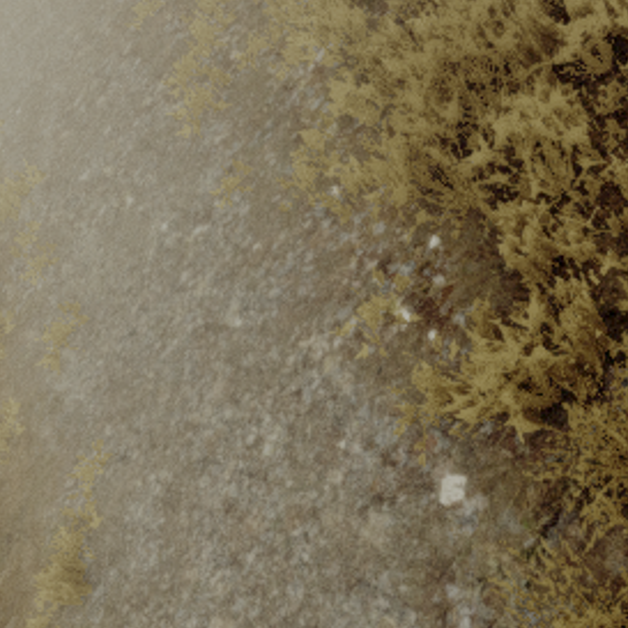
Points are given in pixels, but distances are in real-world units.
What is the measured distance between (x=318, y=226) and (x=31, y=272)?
3544 mm

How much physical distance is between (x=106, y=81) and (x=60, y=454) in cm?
420

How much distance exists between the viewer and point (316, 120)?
541cm

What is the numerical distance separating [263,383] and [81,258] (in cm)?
296

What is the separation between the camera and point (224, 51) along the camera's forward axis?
681 centimetres

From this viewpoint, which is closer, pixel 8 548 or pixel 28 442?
pixel 8 548

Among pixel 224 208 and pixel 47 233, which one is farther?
pixel 47 233

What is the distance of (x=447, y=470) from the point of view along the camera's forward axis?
3.43 m

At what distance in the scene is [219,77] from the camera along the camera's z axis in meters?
6.47

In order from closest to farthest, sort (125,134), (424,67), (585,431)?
(585,431) → (424,67) → (125,134)

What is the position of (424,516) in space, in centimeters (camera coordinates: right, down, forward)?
(53, 96, 342)

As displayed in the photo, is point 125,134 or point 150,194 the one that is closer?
point 150,194

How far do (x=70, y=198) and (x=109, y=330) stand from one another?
205 centimetres

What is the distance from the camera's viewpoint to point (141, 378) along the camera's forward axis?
550cm

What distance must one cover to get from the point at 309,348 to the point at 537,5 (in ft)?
7.61

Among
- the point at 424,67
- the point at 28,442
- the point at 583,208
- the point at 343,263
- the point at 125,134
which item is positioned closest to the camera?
the point at 583,208

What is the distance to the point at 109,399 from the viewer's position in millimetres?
5670

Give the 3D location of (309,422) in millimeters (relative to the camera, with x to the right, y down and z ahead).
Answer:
(2, 609, 4199)

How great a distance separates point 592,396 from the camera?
3044 mm

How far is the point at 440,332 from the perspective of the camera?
150 inches

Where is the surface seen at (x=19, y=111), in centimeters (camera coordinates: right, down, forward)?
(-330, -235, 956)

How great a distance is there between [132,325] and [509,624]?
3834 mm

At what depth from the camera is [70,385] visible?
6.12m
